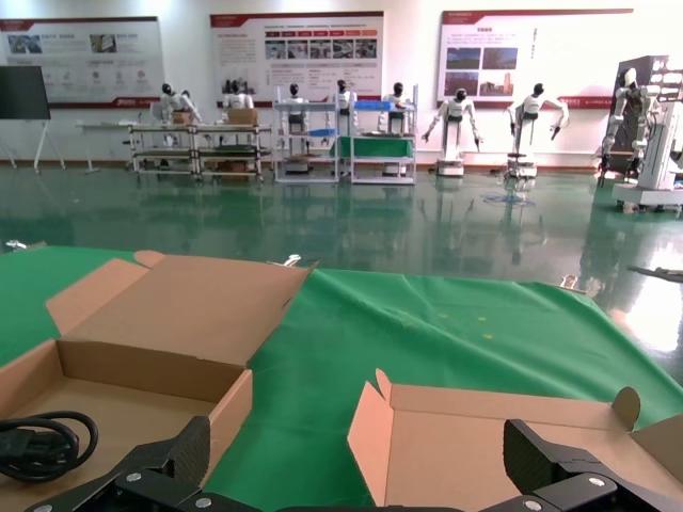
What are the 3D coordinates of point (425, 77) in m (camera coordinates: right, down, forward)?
(1.055, -2.330, 5.376)

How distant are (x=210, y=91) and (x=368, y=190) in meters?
2.688

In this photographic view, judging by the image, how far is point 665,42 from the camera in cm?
487.8

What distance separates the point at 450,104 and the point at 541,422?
202.39 inches

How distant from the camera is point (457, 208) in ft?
13.144

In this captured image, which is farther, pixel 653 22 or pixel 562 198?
pixel 653 22

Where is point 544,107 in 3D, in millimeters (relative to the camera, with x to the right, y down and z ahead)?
(2531, -1894, 5218)

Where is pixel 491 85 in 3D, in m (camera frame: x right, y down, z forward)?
(1.889, -2.197, 5.310)

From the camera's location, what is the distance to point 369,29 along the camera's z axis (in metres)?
5.251

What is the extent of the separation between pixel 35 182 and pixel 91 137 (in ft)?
3.542

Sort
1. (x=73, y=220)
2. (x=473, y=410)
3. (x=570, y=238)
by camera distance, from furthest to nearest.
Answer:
1. (x=73, y=220)
2. (x=570, y=238)
3. (x=473, y=410)

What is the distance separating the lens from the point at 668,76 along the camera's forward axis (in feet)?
11.484

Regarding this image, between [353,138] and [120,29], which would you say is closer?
[353,138]

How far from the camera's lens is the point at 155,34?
5.468m

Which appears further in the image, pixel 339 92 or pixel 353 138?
pixel 339 92

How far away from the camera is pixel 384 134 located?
15.744 feet

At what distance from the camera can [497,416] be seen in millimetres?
422

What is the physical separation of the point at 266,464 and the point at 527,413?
26.6 cm

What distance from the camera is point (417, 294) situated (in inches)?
28.38

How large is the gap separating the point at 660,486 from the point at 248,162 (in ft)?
17.957

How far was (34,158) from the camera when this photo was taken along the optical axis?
5904 mm

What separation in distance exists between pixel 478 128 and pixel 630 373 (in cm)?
544.4

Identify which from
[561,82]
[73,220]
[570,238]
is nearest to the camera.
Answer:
[570,238]
